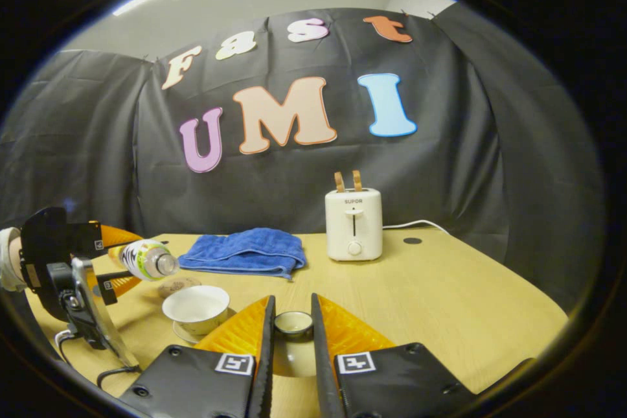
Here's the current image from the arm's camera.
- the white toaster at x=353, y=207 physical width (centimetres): 12.1
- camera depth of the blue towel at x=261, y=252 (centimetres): 45.4
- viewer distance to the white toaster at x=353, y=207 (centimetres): 41.6
